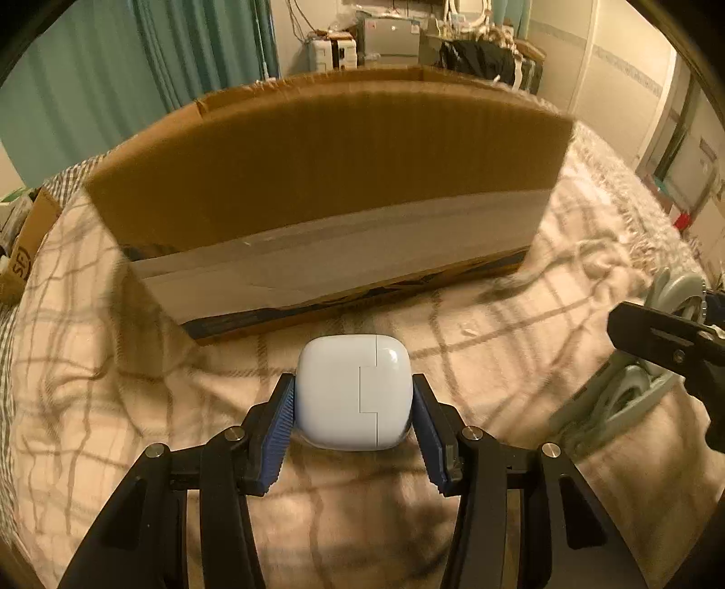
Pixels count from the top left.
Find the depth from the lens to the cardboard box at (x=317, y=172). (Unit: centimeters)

Around 8 centimeters.

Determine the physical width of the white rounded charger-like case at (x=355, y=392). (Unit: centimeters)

The white rounded charger-like case at (x=355, y=392): about 5 centimeters.

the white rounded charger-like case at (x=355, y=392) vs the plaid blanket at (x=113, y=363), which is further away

The plaid blanket is further.

